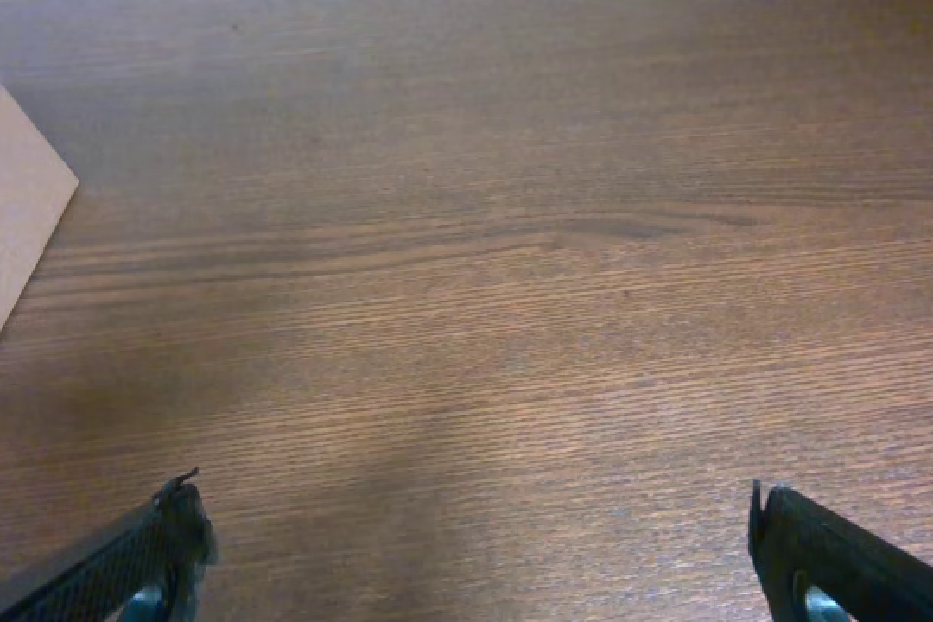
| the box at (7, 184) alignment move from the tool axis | 20.1 cm left; 2.2 cm up. |
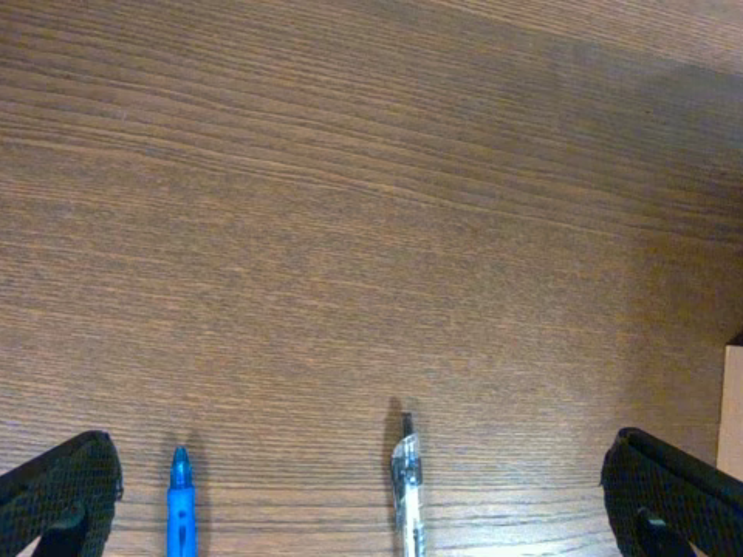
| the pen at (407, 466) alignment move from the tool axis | 1.9 cm right; 11.2 cm down. |
